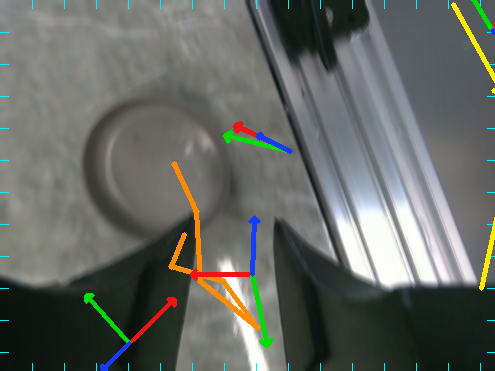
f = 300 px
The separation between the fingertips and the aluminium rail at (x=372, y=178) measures 142 millimeters.
